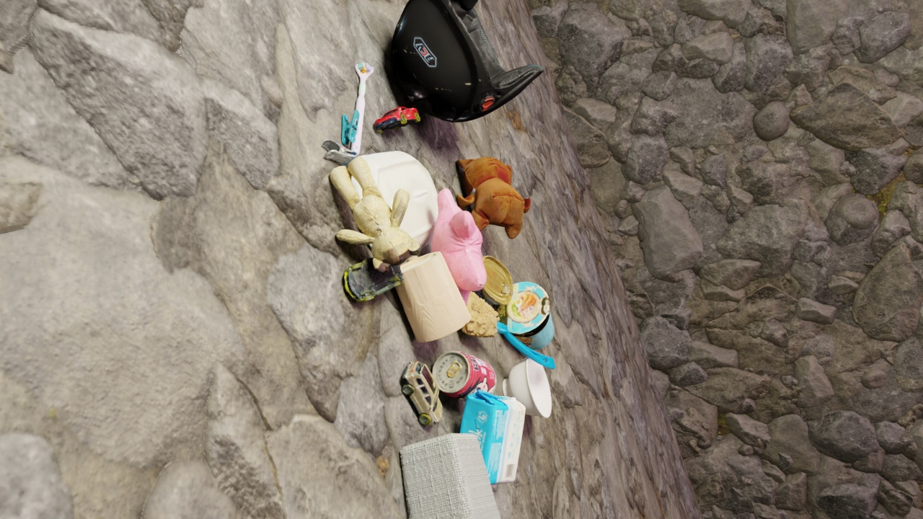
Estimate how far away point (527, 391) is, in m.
1.173
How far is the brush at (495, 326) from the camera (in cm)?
113.6
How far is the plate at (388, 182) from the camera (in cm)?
99.3
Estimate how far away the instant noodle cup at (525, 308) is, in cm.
130.9
